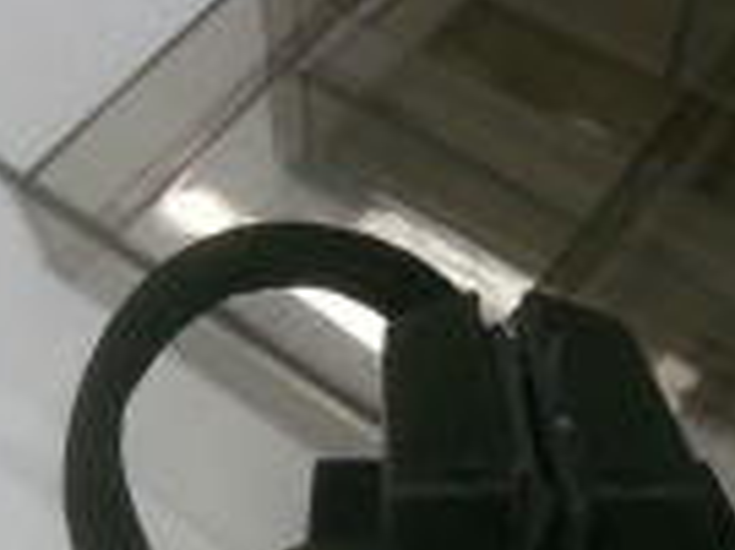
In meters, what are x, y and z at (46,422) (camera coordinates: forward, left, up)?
(0.229, 0.062, -0.029)

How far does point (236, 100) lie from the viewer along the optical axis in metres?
0.219

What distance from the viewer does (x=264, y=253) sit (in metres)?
0.105

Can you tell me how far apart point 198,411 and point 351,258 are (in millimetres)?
131

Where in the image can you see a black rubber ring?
(127, 449)

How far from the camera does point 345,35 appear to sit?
0.219 metres

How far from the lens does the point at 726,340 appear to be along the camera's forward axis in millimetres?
208

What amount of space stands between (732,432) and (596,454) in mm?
152

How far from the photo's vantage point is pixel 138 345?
0.104 meters

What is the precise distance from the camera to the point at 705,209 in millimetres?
193

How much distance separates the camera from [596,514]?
7.5cm

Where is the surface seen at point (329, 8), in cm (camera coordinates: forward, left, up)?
(21.6, 0.7, 4.8)

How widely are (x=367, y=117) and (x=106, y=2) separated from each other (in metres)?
0.103

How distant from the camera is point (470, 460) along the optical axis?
0.079 meters
